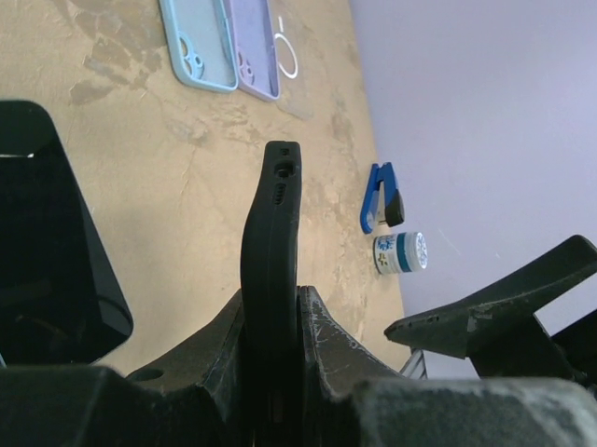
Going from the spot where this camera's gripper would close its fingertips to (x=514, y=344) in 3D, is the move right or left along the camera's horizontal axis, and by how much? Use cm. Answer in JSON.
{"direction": "right", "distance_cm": 13.2}

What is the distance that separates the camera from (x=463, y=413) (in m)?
0.031

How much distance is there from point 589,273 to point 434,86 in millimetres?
577

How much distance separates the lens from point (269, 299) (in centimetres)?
9.1

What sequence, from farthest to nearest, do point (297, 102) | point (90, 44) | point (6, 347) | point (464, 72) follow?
point (464, 72) > point (297, 102) > point (90, 44) > point (6, 347)

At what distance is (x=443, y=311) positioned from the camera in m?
0.218

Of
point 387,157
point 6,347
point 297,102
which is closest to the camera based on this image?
point 6,347

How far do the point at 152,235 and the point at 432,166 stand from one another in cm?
57.3

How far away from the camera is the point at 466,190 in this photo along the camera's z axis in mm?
697

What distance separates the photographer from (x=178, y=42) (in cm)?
31.3

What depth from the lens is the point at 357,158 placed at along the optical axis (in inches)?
25.66

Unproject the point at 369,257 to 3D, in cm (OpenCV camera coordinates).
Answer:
(11.2, 5.3, 62.9)

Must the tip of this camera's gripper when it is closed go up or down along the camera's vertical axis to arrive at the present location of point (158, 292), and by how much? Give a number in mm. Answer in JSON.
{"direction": "down", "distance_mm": 21}

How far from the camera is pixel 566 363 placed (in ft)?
0.699

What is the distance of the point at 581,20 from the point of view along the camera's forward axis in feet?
1.966

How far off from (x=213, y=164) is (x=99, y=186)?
11.2 centimetres

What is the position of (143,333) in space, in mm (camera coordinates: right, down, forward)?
(-101, 72, 259)

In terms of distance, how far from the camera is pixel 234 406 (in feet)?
0.261

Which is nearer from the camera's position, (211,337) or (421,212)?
(211,337)

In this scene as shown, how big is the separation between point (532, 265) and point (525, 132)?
511 millimetres

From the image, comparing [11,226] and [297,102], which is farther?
[297,102]

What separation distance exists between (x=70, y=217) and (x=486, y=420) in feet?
0.788

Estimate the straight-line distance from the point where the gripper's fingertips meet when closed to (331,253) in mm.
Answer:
372

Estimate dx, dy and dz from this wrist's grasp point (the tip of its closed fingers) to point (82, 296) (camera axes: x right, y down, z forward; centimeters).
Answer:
(-11.3, 1.4, 7.3)

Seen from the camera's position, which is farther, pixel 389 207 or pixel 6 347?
pixel 389 207

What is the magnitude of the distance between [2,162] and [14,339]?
8.7cm

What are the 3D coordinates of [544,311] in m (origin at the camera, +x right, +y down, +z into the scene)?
(0.403, 0.144, 0.647)
